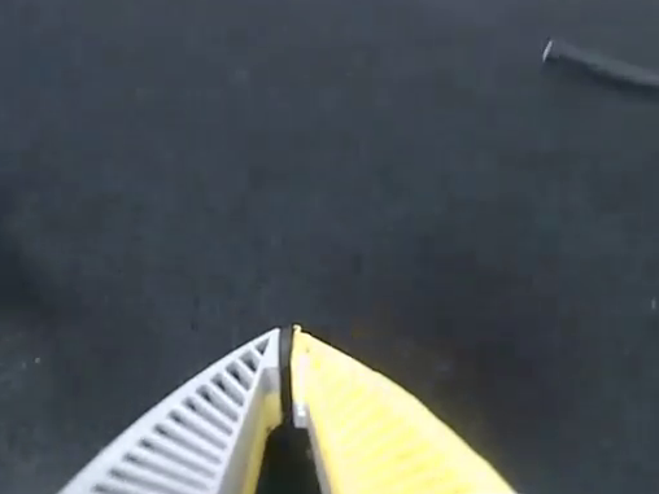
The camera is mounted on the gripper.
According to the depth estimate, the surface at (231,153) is 172mm from the camera.
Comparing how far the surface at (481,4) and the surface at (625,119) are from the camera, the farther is the surface at (481,4).
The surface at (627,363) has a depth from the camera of 135mm.
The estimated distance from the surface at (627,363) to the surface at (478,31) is 135mm.
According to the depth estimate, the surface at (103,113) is 178mm from the camera.
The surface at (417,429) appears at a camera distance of 96mm.
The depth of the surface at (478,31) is 218mm.
